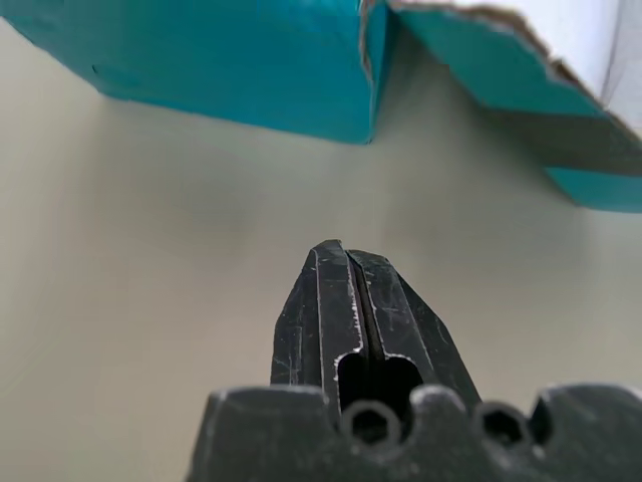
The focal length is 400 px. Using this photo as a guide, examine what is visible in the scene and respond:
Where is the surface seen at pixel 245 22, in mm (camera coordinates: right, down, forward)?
(-17, -52, 95)

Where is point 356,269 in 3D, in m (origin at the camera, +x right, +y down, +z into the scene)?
(0.008, 0.006, 0.079)

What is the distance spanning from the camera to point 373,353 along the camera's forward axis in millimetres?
62

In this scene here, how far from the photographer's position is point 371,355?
0.062 metres

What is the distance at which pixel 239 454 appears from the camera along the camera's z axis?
1.69 inches

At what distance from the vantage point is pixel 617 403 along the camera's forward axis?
1.89 inches

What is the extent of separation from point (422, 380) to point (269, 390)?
2.2cm

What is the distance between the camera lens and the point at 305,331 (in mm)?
65

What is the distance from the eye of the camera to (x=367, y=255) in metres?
0.083

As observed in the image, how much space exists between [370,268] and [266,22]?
6.4 centimetres

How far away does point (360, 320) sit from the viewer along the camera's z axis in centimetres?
6.6

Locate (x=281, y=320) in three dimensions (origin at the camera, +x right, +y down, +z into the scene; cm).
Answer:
(-0.6, 1.5, 7.1)

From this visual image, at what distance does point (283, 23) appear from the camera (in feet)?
0.306

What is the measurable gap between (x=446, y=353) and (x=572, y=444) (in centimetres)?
2.1

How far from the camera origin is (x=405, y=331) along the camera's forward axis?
65 millimetres

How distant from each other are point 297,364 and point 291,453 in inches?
0.71
